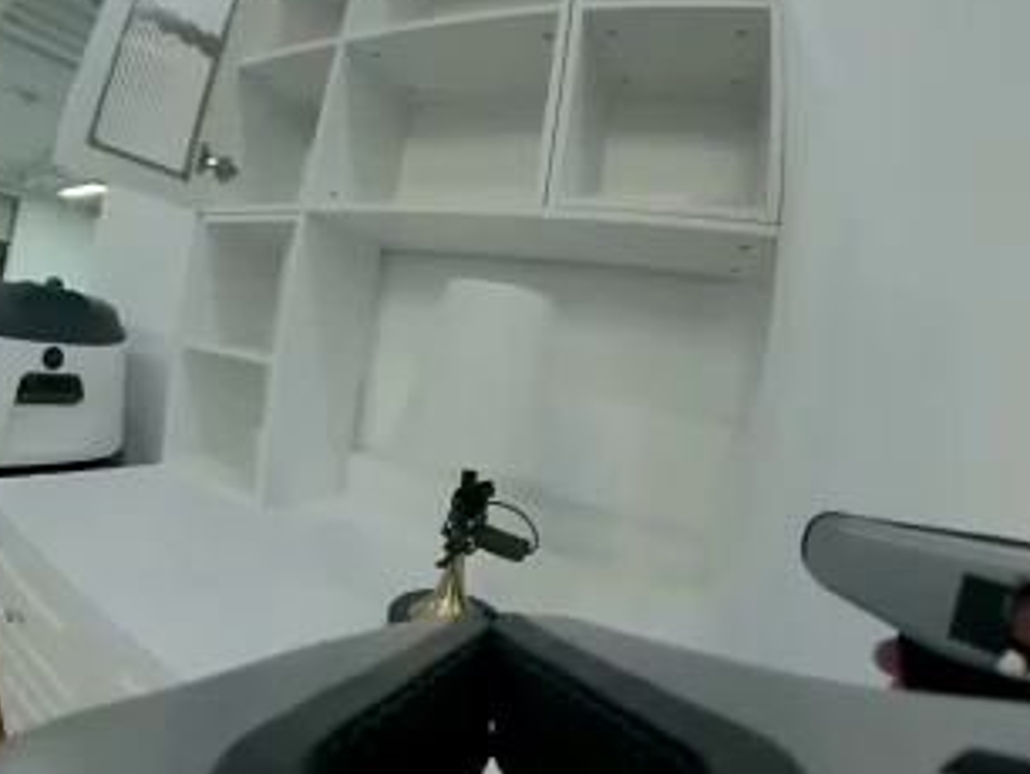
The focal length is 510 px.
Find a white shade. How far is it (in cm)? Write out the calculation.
Location: (476, 408)
Opposite edges: (464, 464), (500, 283)
Apparent size = sqrt((500 - 464)^2 + (464 - 283)^2) = 185 px
Real size ≈ 17.2 cm
Distance = focal length * real size / apparent size = 510 * 17.2 / 185 = 47.4 cm
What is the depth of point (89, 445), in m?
1.11
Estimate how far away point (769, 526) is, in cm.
73.6
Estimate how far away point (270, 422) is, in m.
0.82
